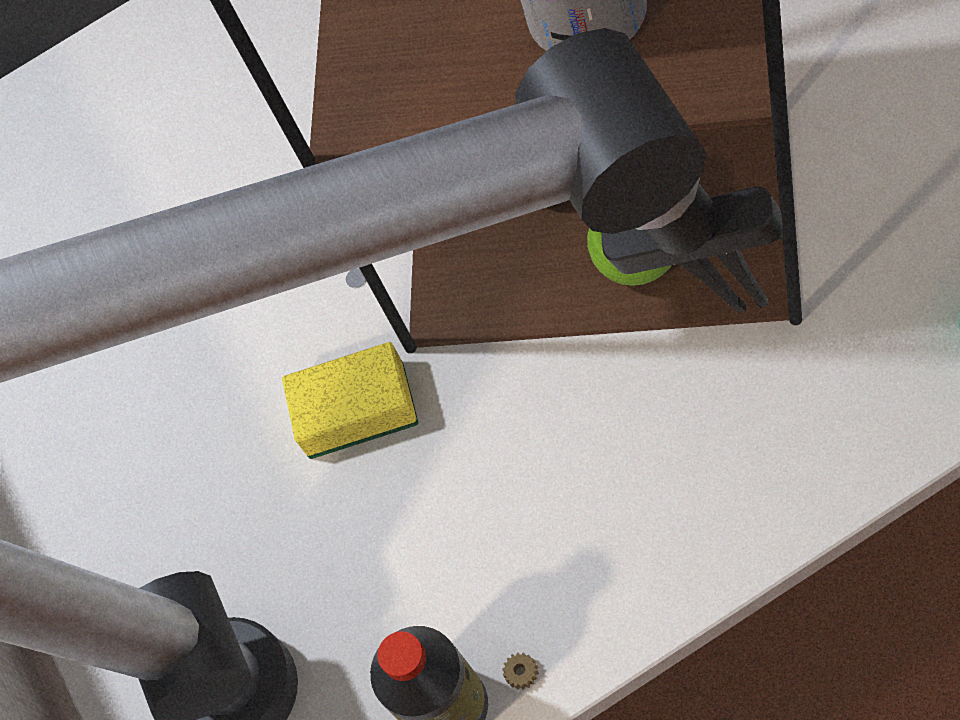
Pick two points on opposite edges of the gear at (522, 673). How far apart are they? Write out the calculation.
Physical size ≈ 2.7 cm
Endpoints: (507, 658), (533, 684)
Size in the image = sqrt((533 - 507)^2 + (684 - 658)^2) = 37 px
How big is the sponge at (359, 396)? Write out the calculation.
Physical size ≈ 9.7 cm
Endpoints: (290, 419), (407, 382)
Size in the image = sqrt((407 - 290)^2 + (419 - 382)^2) = 123 px
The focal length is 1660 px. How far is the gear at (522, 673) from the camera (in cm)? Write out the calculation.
Depth = focal length * physical size / size in the image = 1660 * 2.7 / 37 = 121.1 cm
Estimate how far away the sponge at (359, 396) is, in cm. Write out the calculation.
Depth = focal length * physical size / size in the image = 1660 * 9.7 / 123 = 130.9 cm
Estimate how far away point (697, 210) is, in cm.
94.1
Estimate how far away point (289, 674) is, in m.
1.225
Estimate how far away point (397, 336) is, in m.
1.326
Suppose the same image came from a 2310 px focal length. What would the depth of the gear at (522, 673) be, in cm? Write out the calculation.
Depth = focal length * physical size / size in the image = 2310 * 2.7 / 37 = 168.6 cm
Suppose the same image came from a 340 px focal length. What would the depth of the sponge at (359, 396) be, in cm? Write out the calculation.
Depth = focal length * physical size / size in the image = 340 * 9.7 / 123 = 26.8 cm
